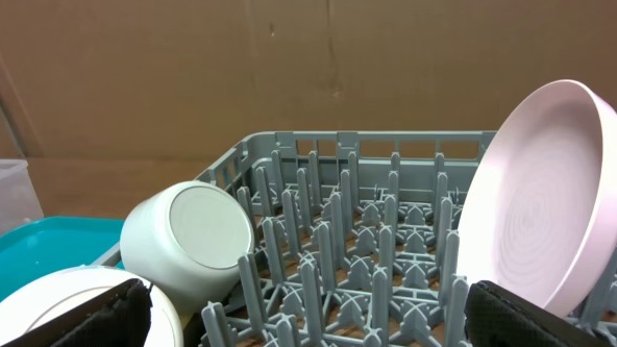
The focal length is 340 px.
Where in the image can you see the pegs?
(337, 219)

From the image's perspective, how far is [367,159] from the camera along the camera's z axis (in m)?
0.48

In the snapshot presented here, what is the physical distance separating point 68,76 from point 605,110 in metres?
0.91

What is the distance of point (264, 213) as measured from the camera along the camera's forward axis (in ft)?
1.46

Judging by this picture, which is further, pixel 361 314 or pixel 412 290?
pixel 412 290

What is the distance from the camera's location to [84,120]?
780 millimetres

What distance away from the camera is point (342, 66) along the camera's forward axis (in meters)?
0.57

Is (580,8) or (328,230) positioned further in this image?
(580,8)

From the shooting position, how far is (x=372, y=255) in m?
0.38

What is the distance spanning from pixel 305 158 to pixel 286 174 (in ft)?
0.13

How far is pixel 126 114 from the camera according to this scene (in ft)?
2.42

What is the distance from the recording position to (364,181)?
1.607 ft

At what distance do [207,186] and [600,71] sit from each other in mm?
561

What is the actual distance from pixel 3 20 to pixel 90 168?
0.36 m

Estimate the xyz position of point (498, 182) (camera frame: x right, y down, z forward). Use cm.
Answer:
(17.4, 0.9, 30.8)

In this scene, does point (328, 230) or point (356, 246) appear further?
point (356, 246)

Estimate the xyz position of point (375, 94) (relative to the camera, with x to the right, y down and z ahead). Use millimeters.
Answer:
(115, -135, 579)

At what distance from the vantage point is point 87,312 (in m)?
0.07
